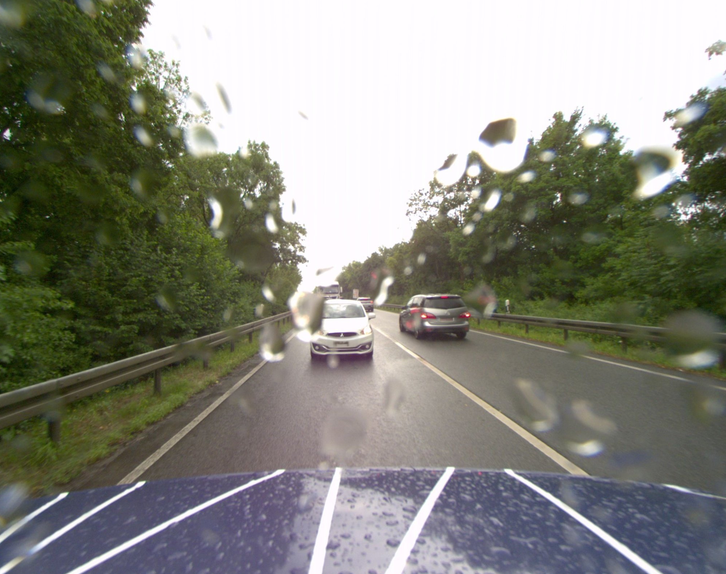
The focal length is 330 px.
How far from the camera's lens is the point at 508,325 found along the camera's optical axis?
53.0ft

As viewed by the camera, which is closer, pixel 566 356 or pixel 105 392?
pixel 105 392

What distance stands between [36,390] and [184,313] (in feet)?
12.2

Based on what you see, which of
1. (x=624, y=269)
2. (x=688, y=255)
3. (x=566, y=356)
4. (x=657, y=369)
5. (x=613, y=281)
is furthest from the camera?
(x=613, y=281)

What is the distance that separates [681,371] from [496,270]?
15.4 m

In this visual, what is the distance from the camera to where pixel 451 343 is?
1133cm

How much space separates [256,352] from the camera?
9683 millimetres

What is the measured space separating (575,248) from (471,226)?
21.9 ft

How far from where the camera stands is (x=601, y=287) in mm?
13657

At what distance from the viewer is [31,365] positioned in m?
4.17

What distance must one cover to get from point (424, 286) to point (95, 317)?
111 feet

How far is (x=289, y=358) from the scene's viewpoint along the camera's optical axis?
9062 millimetres

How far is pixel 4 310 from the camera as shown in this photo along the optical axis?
3.71 metres

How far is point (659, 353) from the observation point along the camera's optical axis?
8569 millimetres

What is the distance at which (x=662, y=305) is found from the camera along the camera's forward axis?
9969 mm

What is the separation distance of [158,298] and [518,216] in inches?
653

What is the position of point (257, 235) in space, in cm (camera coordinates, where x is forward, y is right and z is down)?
(2030, -666, -320)

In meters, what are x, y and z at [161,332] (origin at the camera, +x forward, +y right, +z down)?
(7.33, -4.74, 1.06)

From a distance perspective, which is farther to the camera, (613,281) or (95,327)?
(613,281)

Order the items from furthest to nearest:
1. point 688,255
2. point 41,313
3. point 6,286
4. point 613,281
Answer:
point 613,281 > point 688,255 > point 6,286 > point 41,313

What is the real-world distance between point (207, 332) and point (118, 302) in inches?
113

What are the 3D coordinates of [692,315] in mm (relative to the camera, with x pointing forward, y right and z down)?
(9621, 8873, 804)

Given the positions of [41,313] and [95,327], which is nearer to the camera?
[41,313]
